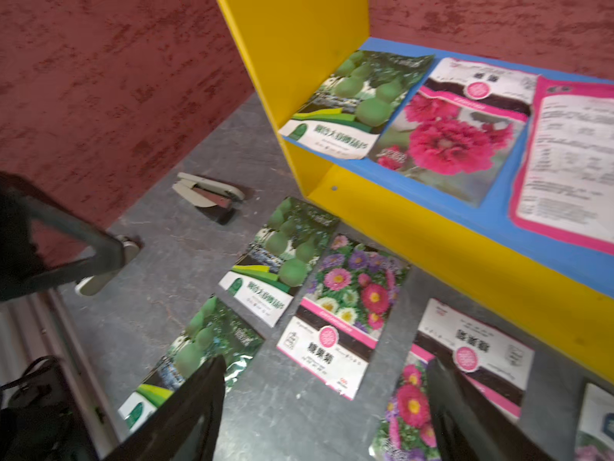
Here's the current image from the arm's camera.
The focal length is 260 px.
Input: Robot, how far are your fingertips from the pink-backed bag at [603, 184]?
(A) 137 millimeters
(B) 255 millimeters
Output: (B)
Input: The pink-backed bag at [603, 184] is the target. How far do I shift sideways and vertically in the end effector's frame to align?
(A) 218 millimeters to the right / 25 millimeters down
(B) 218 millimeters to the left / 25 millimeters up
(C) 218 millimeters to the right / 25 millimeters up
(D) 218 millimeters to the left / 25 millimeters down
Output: (C)
